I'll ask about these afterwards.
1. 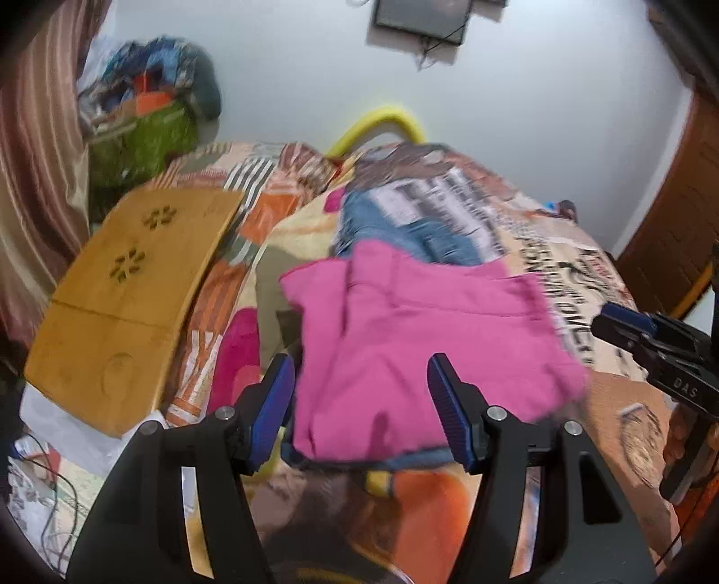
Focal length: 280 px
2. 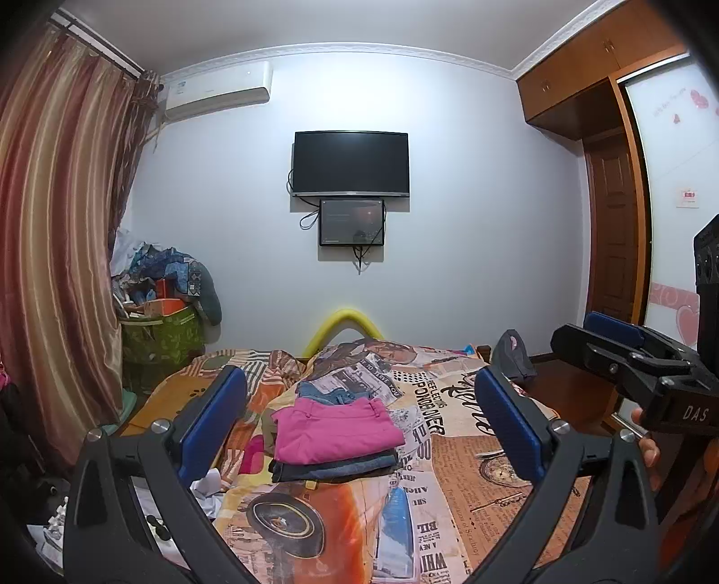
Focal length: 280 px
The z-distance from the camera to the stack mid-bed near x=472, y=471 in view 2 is 41.9 cm.
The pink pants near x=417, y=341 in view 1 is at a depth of 19.5 cm.
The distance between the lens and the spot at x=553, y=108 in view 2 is 130.4 cm.
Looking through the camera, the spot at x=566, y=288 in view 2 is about 192.9 cm away.
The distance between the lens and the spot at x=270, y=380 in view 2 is 105.8 cm.
